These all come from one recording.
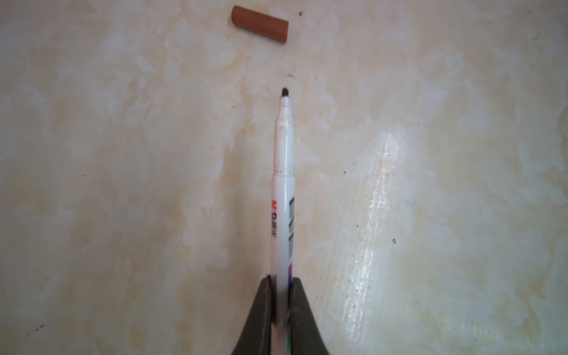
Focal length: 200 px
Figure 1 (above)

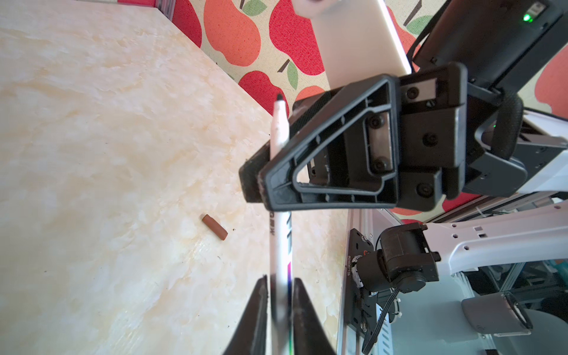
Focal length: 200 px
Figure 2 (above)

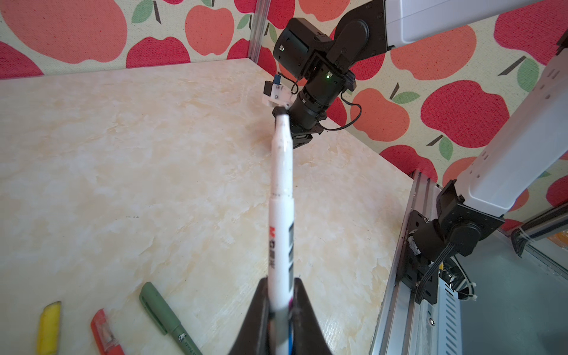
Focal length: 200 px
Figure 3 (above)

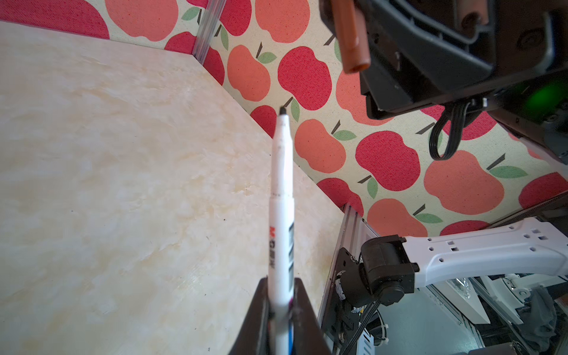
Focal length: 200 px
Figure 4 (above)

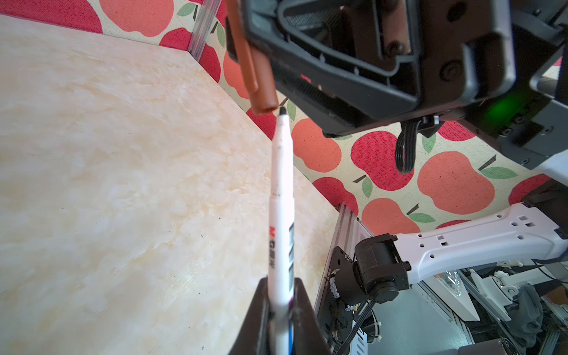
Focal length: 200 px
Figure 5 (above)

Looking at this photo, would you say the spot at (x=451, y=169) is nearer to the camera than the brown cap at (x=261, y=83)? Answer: No
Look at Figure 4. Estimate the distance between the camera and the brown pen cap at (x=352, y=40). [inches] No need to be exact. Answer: 3
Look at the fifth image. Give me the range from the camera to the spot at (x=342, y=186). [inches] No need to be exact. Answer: 26
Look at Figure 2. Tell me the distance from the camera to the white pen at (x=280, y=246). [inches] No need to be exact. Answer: 3
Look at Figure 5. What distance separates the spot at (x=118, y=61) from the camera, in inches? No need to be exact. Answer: 17
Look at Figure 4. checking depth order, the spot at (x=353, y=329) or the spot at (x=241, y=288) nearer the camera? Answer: spot at (x=241, y=288)
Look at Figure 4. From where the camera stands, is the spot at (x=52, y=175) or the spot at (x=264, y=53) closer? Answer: spot at (x=52, y=175)
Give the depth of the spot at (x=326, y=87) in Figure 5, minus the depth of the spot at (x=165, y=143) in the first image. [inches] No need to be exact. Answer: -2
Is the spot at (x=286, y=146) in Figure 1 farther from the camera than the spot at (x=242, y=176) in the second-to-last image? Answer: No
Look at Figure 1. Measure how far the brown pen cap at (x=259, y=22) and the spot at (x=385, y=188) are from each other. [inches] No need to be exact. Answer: 5
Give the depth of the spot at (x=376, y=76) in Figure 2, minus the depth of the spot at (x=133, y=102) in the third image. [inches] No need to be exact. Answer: -13
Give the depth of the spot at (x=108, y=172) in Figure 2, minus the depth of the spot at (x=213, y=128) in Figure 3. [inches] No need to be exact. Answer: -8
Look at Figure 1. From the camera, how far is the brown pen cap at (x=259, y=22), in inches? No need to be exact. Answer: 5
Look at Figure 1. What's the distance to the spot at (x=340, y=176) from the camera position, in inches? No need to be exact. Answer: 5
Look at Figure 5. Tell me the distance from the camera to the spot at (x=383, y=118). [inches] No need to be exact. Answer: 4
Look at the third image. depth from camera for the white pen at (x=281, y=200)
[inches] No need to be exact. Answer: 3
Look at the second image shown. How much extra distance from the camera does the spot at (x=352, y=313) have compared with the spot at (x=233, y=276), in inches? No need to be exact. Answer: 3
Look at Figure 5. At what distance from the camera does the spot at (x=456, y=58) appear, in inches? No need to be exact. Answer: 3
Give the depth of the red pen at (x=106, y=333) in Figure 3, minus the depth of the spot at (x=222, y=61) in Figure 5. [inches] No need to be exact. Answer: -20
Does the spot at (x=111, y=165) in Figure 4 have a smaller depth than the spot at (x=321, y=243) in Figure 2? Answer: Yes
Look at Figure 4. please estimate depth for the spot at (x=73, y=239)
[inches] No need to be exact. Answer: 9
